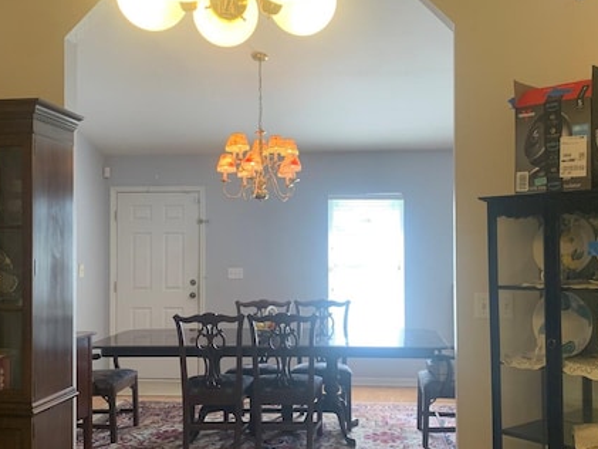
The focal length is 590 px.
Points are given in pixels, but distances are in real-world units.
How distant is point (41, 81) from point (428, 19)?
7.92ft

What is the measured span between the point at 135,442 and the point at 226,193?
273 cm

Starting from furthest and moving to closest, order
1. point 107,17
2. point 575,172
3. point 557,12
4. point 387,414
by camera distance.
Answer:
point 387,414
point 107,17
point 557,12
point 575,172

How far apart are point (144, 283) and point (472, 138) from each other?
4.59 m

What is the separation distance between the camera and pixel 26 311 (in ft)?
7.92

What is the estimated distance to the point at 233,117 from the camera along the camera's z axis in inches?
212

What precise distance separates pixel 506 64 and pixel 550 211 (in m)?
0.74

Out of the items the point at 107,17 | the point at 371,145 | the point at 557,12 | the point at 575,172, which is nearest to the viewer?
the point at 575,172

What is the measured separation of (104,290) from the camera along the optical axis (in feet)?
20.7

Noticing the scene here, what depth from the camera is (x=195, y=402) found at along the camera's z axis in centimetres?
402

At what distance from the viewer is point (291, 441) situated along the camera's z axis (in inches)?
166

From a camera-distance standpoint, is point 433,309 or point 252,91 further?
point 433,309

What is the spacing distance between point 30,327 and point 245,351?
1.78 m

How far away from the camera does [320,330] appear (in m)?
4.27

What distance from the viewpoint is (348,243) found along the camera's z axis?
20.0ft

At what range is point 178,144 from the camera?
19.6 ft

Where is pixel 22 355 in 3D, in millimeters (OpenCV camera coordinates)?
(-1117, 532, 2416)

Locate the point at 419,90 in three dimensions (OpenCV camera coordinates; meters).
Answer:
(0.99, -1.10, 4.81)

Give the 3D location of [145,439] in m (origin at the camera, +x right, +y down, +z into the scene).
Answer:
(-1.12, 1.58, 4.34)

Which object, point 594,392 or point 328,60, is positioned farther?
point 328,60

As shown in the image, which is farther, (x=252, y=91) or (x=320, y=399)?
(x=252, y=91)

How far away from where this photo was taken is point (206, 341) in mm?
4092

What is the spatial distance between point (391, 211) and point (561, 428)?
13.2 ft
